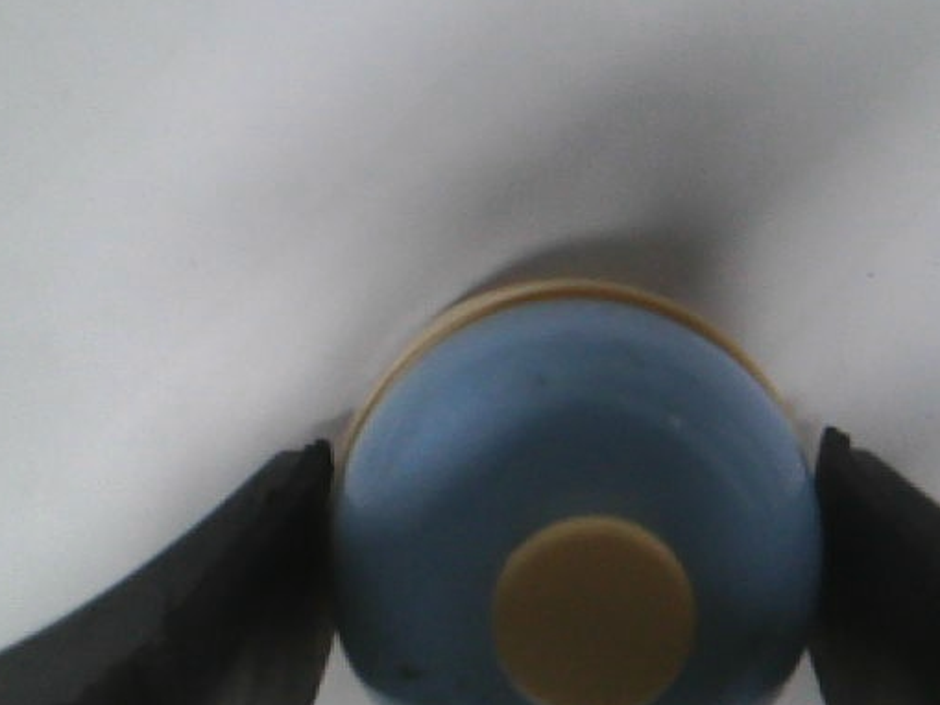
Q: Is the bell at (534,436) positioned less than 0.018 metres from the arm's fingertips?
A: No.
